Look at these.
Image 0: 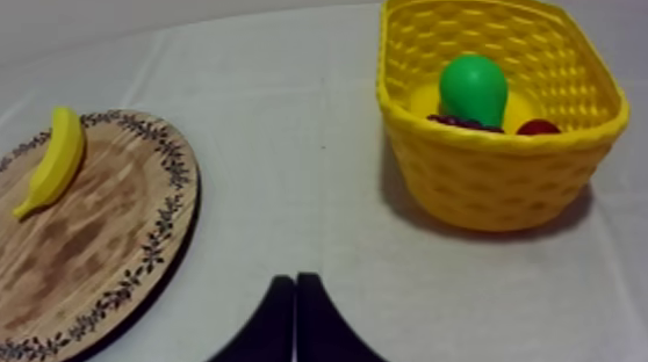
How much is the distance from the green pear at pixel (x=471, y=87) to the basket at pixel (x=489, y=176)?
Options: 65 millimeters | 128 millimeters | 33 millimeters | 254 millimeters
128 millimeters
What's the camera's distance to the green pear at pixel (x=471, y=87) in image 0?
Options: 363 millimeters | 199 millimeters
363 millimeters
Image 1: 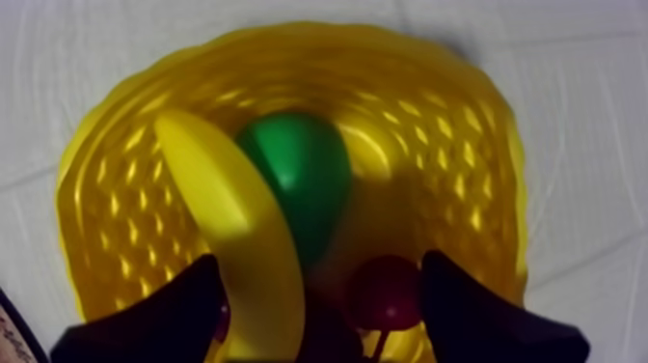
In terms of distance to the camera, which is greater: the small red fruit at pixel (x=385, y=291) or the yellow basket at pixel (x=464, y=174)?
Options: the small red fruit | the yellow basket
the small red fruit
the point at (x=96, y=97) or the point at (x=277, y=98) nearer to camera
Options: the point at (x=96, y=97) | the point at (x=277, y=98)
the point at (x=277, y=98)
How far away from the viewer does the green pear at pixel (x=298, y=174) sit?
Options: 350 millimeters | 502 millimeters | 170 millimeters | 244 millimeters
170 millimeters
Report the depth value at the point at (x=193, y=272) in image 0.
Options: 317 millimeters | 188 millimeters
317 millimeters
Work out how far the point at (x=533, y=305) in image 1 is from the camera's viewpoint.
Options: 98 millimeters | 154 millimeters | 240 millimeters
240 millimeters
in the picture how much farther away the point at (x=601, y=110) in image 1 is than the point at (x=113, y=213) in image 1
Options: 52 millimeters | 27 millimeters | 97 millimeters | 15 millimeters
97 millimeters
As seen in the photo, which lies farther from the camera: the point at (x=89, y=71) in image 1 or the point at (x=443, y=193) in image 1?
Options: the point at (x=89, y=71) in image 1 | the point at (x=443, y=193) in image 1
the point at (x=89, y=71) in image 1
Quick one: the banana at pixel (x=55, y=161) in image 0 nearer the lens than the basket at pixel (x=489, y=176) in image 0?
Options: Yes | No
No
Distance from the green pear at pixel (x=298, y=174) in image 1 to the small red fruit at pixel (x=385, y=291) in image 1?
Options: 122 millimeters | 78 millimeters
78 millimeters
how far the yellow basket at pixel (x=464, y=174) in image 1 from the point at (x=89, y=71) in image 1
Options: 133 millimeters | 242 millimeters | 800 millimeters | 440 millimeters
242 millimeters
